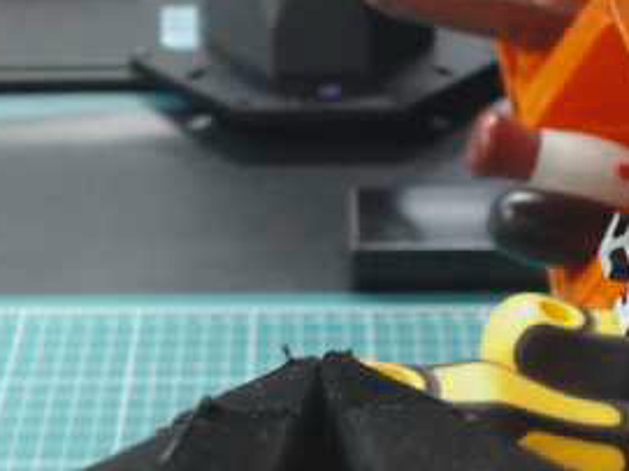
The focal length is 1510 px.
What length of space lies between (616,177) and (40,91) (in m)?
0.424

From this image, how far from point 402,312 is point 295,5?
0.166 meters

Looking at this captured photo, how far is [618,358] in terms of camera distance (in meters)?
0.325

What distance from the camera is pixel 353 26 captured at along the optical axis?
2.277 ft

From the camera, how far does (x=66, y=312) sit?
0.597 meters

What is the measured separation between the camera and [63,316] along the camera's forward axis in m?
0.594

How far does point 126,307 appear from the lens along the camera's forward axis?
0.599m

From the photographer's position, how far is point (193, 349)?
1.896 feet

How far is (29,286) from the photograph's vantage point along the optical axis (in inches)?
24.11

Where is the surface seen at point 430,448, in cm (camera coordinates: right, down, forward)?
(0.9, 1.7, 11.8)

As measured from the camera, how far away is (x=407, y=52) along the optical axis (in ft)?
2.376

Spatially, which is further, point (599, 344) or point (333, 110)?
point (333, 110)

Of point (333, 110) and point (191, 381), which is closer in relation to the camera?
point (191, 381)

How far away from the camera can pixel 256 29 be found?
70.1 cm

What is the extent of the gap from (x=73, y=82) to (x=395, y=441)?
2.142ft

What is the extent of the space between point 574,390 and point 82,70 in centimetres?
47.4

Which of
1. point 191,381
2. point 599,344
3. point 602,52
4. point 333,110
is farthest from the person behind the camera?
point 333,110

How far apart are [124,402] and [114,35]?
0.313 meters

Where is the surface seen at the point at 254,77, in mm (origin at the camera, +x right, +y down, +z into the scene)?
(-28, -74, 716)

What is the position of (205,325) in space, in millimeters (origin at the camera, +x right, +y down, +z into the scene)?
(-43, 35, 589)

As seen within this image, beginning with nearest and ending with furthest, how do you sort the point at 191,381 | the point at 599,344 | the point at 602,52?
1. the point at 599,344
2. the point at 602,52
3. the point at 191,381

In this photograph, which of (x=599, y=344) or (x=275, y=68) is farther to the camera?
(x=275, y=68)

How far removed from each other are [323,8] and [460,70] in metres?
0.076
